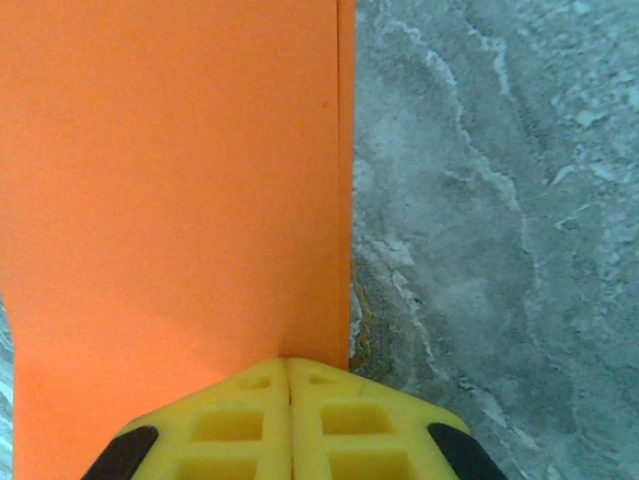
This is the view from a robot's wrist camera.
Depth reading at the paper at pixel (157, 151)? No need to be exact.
It's 9 cm away.
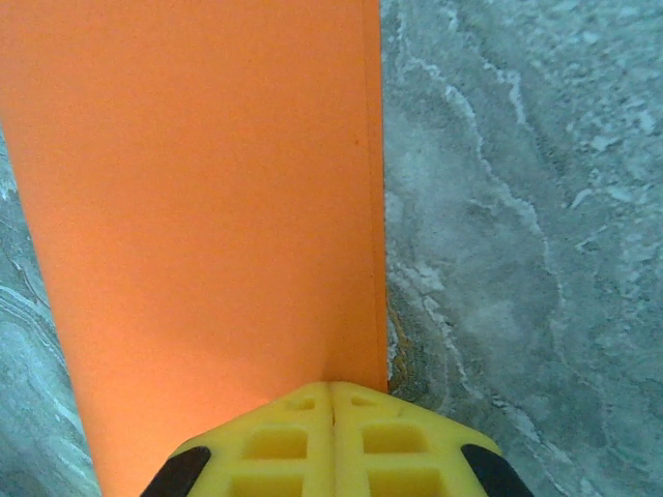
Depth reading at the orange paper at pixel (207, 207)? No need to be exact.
It's 9 cm away.
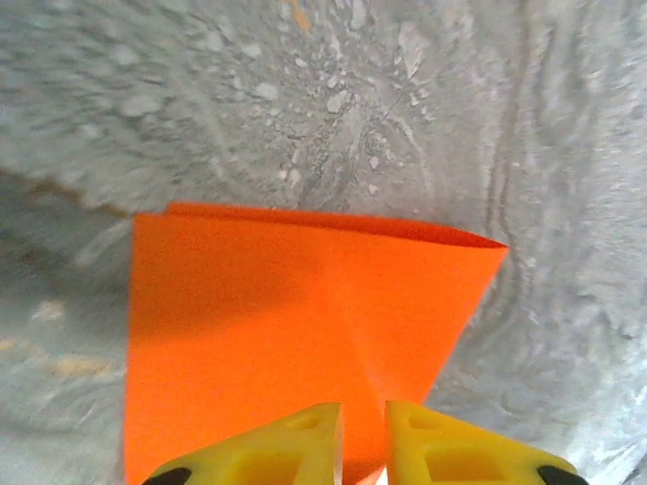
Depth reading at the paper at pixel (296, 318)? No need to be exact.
It's 11 cm away.
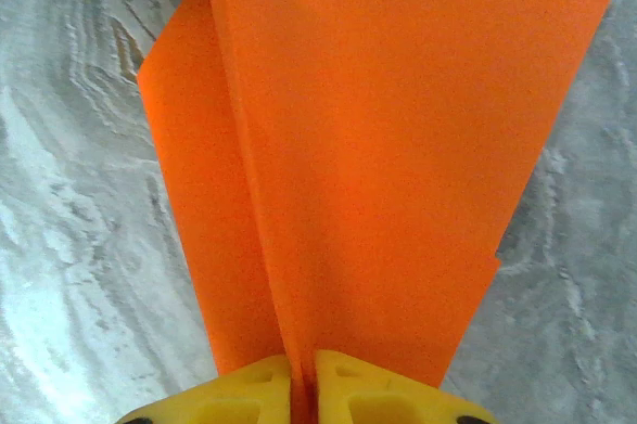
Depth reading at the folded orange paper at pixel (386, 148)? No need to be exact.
It's 10 cm away.
